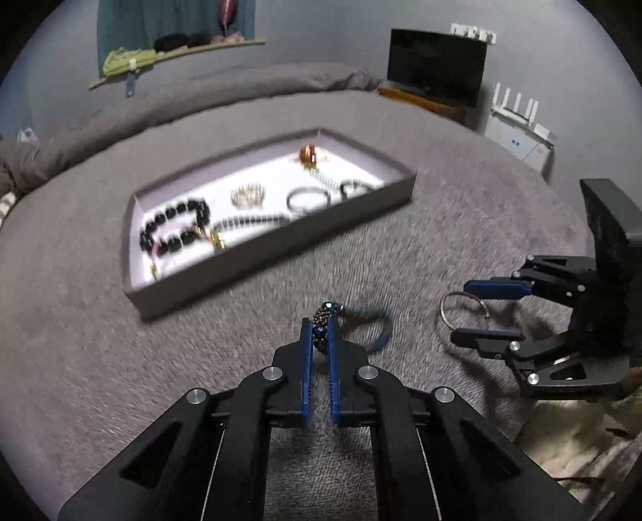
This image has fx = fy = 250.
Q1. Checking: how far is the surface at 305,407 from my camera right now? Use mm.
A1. ~66 mm

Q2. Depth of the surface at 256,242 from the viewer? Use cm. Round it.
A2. ~17 cm

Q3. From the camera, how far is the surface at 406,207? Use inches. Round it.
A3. ~10 in

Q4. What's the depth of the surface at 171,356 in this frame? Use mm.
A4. ~134 mm

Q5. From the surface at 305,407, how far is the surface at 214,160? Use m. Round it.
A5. ~0.31 m

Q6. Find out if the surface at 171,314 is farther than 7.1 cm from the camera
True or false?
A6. true

